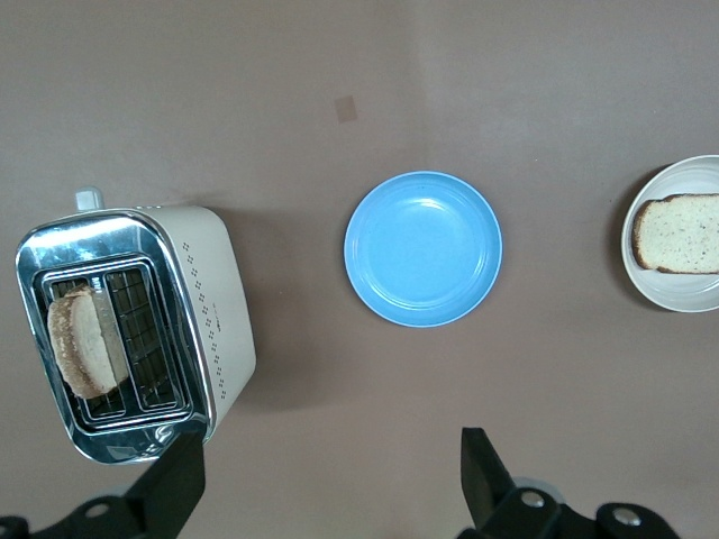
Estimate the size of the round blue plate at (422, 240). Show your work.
Physical span ≈ 20.1 cm
Edge pixels: (344, 249), (501, 249)
Span in the image = 501 - 344 = 157 px
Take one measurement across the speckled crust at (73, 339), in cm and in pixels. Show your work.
Physical span ≈ 9.2 cm
Edge pixels: (68, 292), (79, 396)
Span in the image = sqrt((79 - 68)^2 + (396 - 292)^2) = 105 px
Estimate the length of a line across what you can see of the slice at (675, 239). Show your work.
Physical span ≈ 9.9 cm
Edge pixels: (675, 195), (675, 273)
Span in the image = 273 - 195 = 78 px
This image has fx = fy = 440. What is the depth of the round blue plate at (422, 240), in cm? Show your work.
Distance from the camera = focal length * physical span / span in the image = 440 * 20.1 / 157 = 56.3 cm
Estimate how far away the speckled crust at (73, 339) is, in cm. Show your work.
Distance from the camera = focal length * physical span / span in the image = 440 * 9.2 / 105 = 38.6 cm
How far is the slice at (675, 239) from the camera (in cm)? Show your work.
Distance from the camera = focal length * physical span / span in the image = 440 * 9.9 / 78 = 55.8 cm
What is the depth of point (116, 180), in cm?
56.3
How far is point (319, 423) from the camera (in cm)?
62.0
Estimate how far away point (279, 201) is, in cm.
56.6
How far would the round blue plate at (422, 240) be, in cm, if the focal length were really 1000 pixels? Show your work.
Distance from the camera = focal length * physical span / span in the image = 1000 * 20.1 / 157 = 128.0 cm
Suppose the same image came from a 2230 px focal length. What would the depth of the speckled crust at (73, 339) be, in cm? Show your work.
Distance from the camera = focal length * physical span / span in the image = 2230 * 9.2 / 105 = 195.4 cm
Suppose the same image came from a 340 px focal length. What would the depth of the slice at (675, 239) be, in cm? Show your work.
Distance from the camera = focal length * physical span / span in the image = 340 * 9.9 / 78 = 43.2 cm
